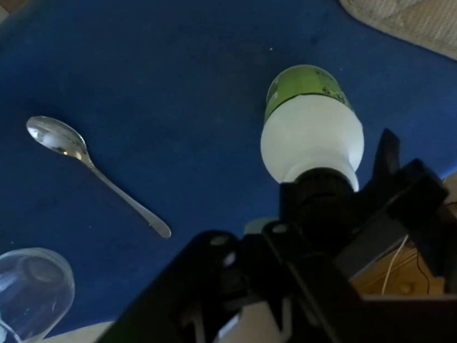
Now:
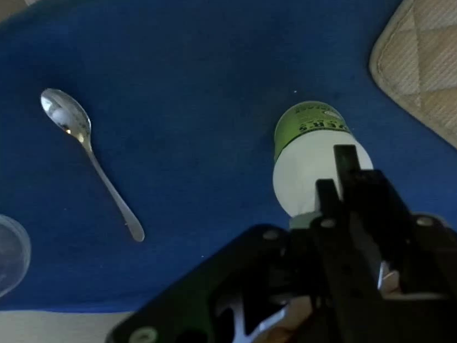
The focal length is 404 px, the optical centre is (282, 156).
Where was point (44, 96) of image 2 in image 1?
[29, 126]
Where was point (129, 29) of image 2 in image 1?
[86, 35]
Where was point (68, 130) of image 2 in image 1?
[64, 152]
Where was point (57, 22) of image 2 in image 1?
[16, 50]
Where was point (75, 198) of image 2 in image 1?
[95, 214]
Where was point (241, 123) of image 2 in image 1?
[227, 96]
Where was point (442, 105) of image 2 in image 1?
[427, 17]
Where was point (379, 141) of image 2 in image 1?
[371, 75]
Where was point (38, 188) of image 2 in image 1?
[58, 214]
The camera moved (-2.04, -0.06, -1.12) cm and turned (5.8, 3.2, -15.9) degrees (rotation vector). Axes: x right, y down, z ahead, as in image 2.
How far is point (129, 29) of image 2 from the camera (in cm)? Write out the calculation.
Same point in image 1: (86, 35)
Lens distortion: small
Without the rotation = (86, 35) rotated by (-5.8, -3.2, 15.9) degrees = (100, 24)
Parallax in x = 100 - 129 = -29 px
Pixels from centre = 100 - 282 = -182 px
Depth = (focal length · move right - pixels from centre · move ahead) / parallax = (404 · (-2.04) - (-182) · (-1.12)) / (-29) = (-824.16 - 203.84) / (-29) = -1028 / (-29) = 35.4 cm
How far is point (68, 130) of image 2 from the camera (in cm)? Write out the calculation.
Same point in image 1: (64, 152)
Lens distortion: small
Without the rotation = (64, 152) rotated by (-5.8, -3.2, 15.9) degrees = (39, 128)
Parallax in x = 39 - 68 = -29 px
Pixels from centre = 39 - 282 = -243 px
Depth = (focal length · move right - pixels from centre · move ahead) / parallax = (404 · (-2.04) - (-243) · (-1.12)) / (-29) = (-824.16 - 272.16) / (-29) = -1096.32 / (-29) = 37.8 cm
